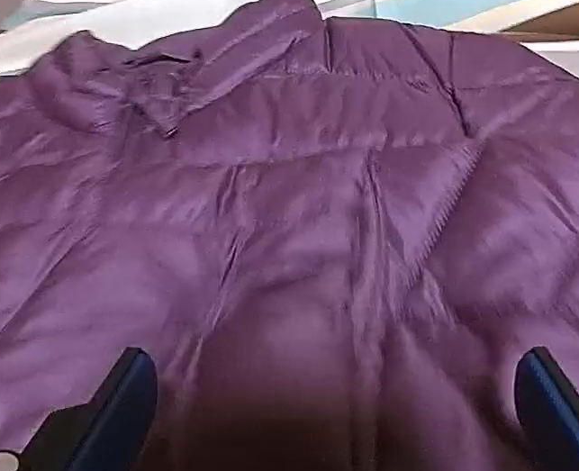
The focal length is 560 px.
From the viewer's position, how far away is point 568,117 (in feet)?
0.637

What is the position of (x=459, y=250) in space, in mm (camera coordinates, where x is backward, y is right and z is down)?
(-173, 54, 5)

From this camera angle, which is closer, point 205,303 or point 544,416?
point 544,416

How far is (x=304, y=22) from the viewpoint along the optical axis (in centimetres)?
27.4

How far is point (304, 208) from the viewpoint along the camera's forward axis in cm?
20.6

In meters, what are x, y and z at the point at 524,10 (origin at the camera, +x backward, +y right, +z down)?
(-0.304, 0.144, -0.140)

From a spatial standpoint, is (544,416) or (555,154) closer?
(544,416)

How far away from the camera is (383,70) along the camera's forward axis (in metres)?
0.239

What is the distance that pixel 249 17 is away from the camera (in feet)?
0.935

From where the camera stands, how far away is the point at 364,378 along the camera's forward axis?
0.156 m

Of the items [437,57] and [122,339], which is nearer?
[122,339]

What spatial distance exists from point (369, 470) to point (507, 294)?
69mm

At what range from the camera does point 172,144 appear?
0.824 feet

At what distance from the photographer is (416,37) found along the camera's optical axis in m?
0.249

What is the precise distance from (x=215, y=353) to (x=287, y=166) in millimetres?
83

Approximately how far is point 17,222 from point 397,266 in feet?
0.585

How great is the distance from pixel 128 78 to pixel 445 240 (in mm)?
198

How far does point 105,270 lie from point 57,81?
0.141m

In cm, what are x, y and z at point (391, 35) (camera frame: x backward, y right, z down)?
(-25.2, 4.8, -9.6)

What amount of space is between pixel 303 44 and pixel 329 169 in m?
0.084

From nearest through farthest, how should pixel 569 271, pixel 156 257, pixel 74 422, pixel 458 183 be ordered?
pixel 74 422 < pixel 569 271 < pixel 458 183 < pixel 156 257

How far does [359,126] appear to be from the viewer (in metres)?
0.219

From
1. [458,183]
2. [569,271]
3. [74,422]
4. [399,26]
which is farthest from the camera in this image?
[399,26]
